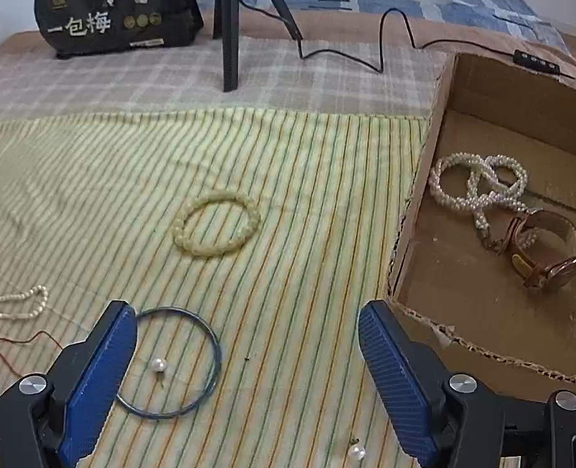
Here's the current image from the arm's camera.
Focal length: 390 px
distance camera the surface at (278, 372)
Report lengths in centimeters. 20.7
I want to know how far the surface at (337, 384) is from the camera. Report lengths in centimeters. 20.1
In three-dimensional space, how far apart are the surface at (319, 445) and the surface at (342, 73) (centimeters)? 34.6
Which has the larger distance to the camera, the surface at (487, 279) or the surface at (319, 445)? surface at (487, 279)
Tell me the distance between the camera and the surface at (552, 5). Report lengths in centimeters. 117.2
how far away is the surface at (337, 384) from the surface at (448, 189)
Report lengths in centimeters. 16.2
Of the two, the surface at (448, 189) and the surface at (342, 73), which one is farther back? surface at (342, 73)
Compute the norm of the vector from the surface at (487, 279) to the surface at (278, 372). Report lengths in centimeters. 14.1
